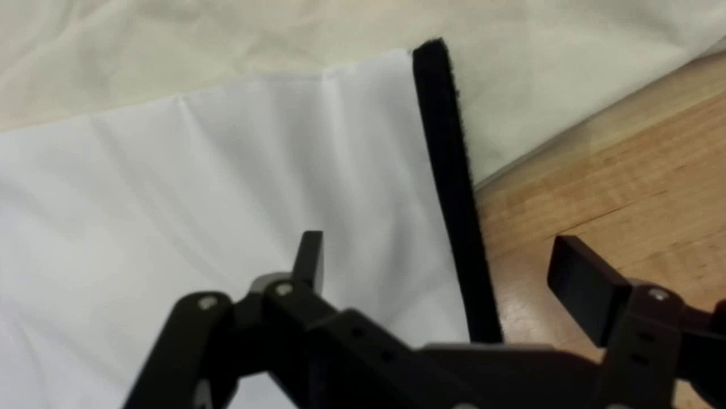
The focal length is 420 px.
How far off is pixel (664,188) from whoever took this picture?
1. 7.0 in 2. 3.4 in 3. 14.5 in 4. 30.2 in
1.
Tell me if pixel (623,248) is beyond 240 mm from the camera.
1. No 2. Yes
1.
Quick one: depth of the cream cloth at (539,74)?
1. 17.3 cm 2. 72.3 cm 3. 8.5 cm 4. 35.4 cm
1.
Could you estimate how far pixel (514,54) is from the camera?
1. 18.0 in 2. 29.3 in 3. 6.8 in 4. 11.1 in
3.
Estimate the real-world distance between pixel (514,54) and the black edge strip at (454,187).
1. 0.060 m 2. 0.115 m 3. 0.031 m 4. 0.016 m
1.
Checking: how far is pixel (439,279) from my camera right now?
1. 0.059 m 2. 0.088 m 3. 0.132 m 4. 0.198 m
4.
